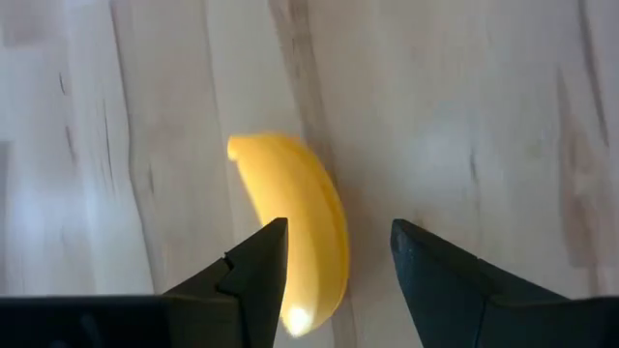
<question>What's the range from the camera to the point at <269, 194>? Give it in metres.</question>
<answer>approximately 0.136 m</answer>
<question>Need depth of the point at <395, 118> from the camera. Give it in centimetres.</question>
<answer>approximately 15.0 cm</answer>
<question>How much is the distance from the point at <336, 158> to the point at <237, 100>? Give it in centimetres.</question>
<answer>approximately 6.0 cm</answer>
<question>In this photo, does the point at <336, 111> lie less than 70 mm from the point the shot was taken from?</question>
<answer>nope</answer>
